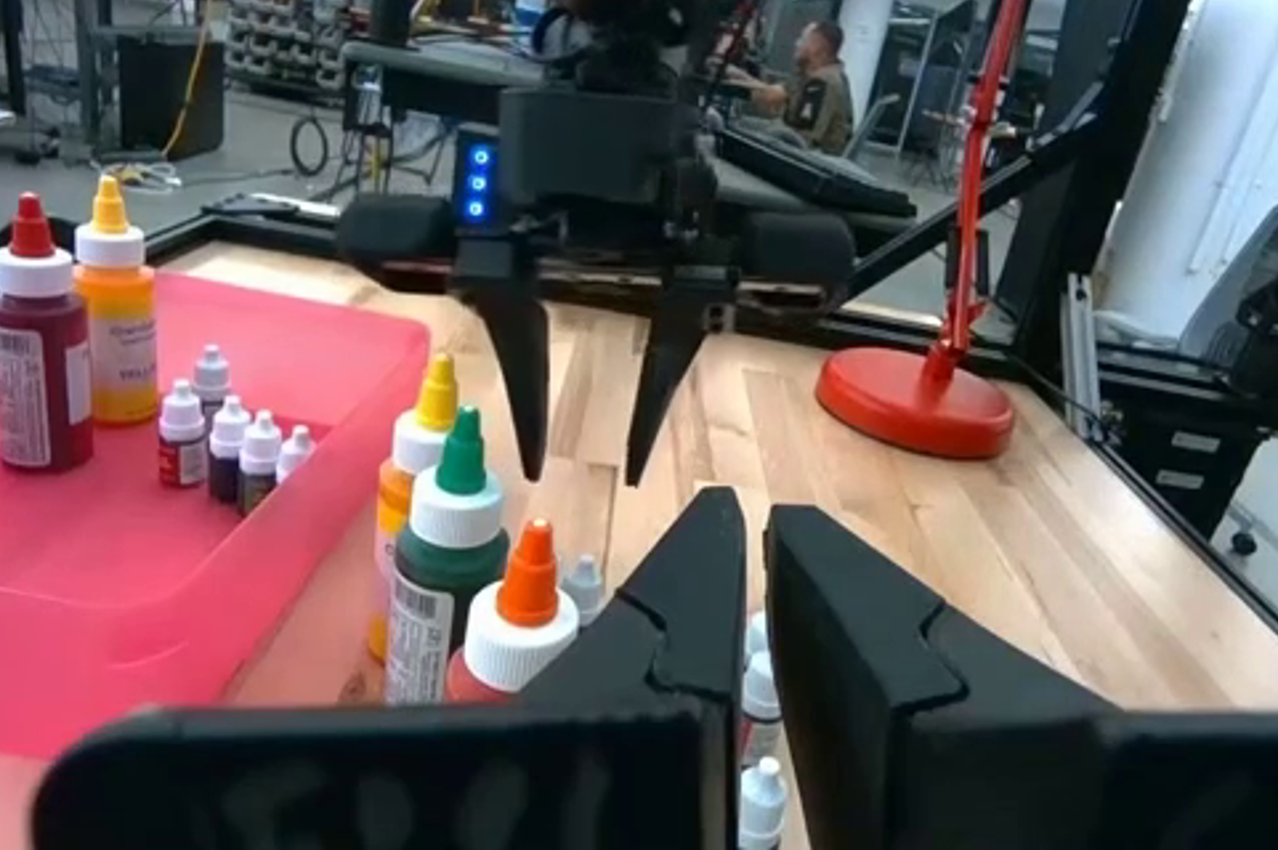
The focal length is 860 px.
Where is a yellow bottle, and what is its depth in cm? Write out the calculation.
Pixel: (112, 274)
Endpoints: (109, 176), (121, 423)
Size in the image = √((121 − 109)² + (423 − 176)²) = 247 px
Physical size ≈ 12.2 cm
Distance = focal length × physical size / size in the image = 860 × 12.2 / 247 = 42.5 cm
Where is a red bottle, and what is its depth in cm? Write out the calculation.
Pixel: (35, 314)
Endpoints: (24, 195), (51, 472)
Size in the image = √((51 − 24)² + (472 − 195)²) = 278 px
Physical size ≈ 12.5 cm
Distance = focal length × physical size / size in the image = 860 × 12.5 / 278 = 38.7 cm
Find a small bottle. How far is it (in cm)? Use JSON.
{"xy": [522, 628], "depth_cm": 21.3}
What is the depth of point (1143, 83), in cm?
68.6
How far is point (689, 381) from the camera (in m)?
0.627
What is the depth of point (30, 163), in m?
3.288
